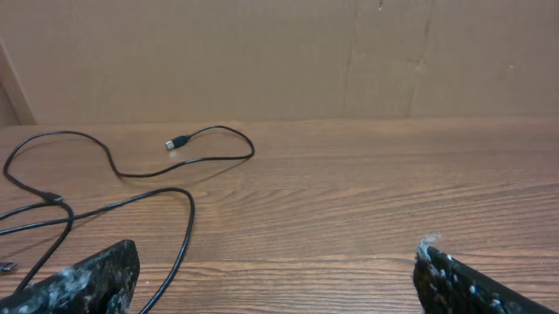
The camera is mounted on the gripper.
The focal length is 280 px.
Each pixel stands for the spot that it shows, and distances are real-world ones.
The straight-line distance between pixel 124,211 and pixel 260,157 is 22 cm.
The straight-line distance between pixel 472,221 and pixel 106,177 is 51 cm.
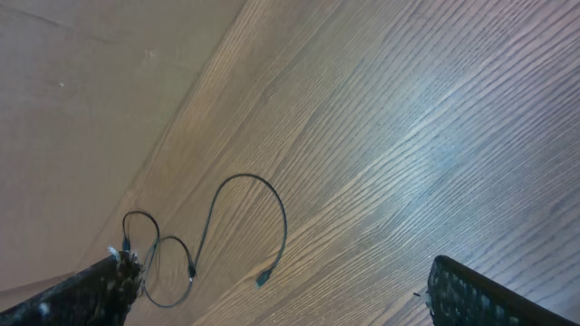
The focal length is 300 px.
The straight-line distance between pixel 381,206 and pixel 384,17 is 27 cm.
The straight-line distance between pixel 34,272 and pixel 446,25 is 111 cm.
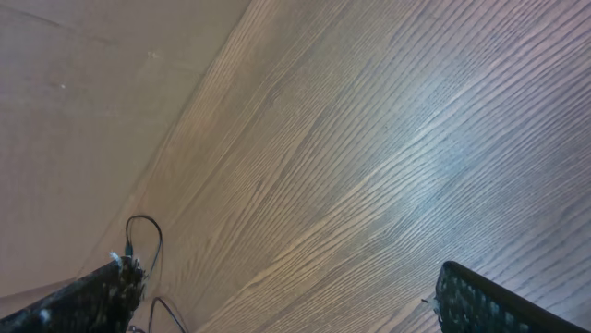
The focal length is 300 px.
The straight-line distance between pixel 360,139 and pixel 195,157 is 36 cm.
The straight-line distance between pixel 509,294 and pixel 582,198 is 35 cm.
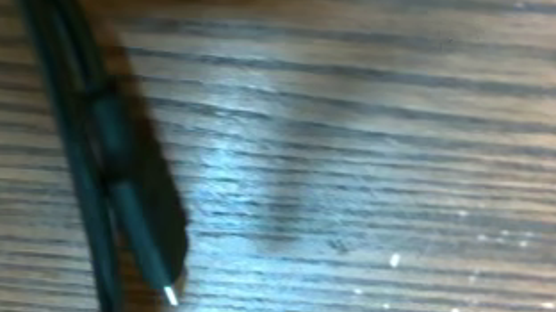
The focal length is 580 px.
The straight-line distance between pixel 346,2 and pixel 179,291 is 6 cm.
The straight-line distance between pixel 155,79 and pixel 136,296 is 5 cm.
